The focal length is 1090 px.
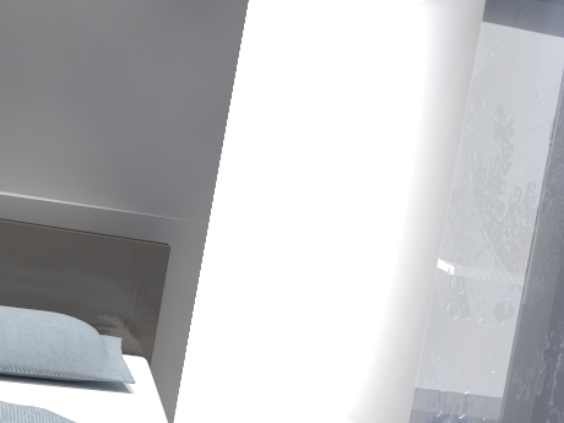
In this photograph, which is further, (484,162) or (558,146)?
(484,162)

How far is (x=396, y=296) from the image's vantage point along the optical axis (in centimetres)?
487

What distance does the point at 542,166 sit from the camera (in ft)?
11.9

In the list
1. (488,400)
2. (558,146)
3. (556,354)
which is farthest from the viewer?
(488,400)

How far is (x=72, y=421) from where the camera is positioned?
9.67ft

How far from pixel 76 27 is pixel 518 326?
6.26 ft

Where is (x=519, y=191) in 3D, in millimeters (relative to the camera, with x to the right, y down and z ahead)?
(817, -70, 3775)

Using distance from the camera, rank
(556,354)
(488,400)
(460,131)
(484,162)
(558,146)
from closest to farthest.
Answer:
(556,354), (558,146), (488,400), (484,162), (460,131)

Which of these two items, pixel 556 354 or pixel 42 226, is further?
pixel 42 226

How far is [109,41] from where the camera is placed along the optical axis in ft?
13.2

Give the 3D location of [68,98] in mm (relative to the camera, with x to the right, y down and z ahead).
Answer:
(-801, -422, 4033)

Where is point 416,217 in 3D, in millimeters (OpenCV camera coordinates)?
(585, 24, 4776)

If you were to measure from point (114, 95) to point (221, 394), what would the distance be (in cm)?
179

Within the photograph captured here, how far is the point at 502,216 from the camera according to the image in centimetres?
388

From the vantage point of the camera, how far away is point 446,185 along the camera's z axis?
4483 mm

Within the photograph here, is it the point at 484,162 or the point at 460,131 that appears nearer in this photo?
the point at 484,162

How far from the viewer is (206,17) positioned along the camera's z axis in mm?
4100

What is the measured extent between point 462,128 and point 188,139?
110 centimetres

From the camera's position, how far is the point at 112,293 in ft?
12.9

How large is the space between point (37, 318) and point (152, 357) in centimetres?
77

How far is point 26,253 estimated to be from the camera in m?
3.85

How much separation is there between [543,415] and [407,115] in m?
2.03

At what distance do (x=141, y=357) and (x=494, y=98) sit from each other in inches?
63.6
